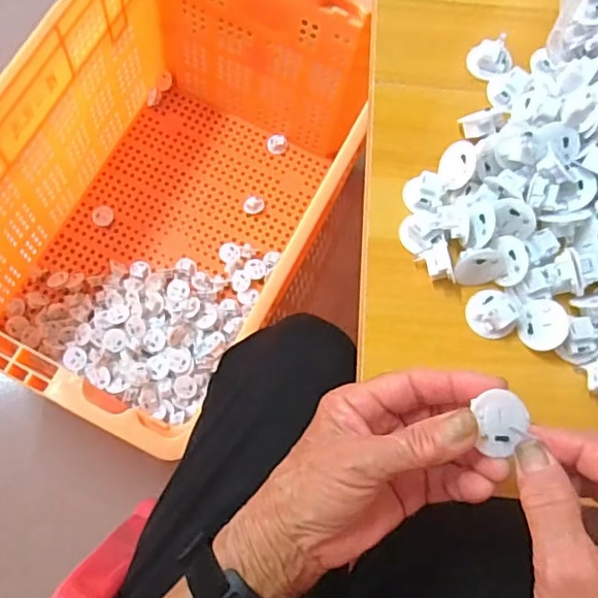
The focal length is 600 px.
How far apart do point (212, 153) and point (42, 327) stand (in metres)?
0.40

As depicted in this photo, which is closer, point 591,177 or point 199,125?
point 591,177

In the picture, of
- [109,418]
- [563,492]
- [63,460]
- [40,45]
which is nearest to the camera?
[563,492]

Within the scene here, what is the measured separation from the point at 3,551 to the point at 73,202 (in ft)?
1.73

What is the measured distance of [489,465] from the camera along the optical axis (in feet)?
1.00

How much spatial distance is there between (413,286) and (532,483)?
0.542ft

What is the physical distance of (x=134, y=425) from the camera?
0.55 meters

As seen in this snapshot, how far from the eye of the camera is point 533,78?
1.524ft

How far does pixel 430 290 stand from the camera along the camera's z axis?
0.42 meters

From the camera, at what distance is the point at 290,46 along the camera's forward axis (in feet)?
2.70

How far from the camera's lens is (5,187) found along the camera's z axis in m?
0.73

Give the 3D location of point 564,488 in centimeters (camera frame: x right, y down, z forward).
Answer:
(11.9, 8.6, 28.4)

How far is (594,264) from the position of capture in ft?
1.37

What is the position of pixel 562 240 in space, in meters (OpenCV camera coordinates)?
(0.179, -0.040, 0.436)

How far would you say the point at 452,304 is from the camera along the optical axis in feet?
1.39

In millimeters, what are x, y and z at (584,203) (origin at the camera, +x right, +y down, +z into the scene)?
(193, -65, 436)

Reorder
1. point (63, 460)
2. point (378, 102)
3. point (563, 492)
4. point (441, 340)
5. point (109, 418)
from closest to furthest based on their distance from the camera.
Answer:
point (563, 492), point (441, 340), point (378, 102), point (109, 418), point (63, 460)

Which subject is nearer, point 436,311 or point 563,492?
point 563,492

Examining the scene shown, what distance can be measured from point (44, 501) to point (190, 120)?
2.128 feet

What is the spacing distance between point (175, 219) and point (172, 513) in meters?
0.58

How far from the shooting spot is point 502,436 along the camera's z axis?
308 millimetres

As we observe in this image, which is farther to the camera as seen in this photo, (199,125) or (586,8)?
(199,125)

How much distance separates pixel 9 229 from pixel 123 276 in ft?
0.58
